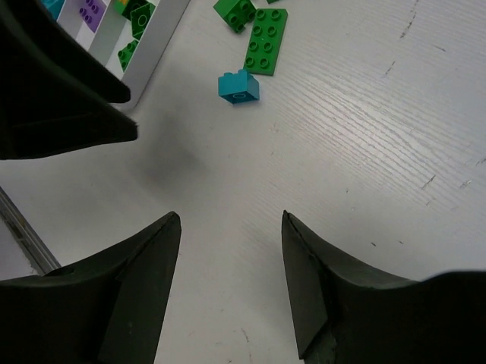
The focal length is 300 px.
**Would a 10 cm advance of the gripper push its fingertips past the spot where they're even with the small green studded plastic brick located at x=269, y=26? Answer in JSON.**
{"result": false}

**Is the robot's gripper left of the small green studded plastic brick located at x=269, y=26 in this frame? Answer in JSON.**
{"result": true}

**With the small green studded plastic brick located at x=269, y=26 as the reference, is the teal-blue lego located at x=238, y=87 down or up on screen? Answer in JSON.**
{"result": "down"}

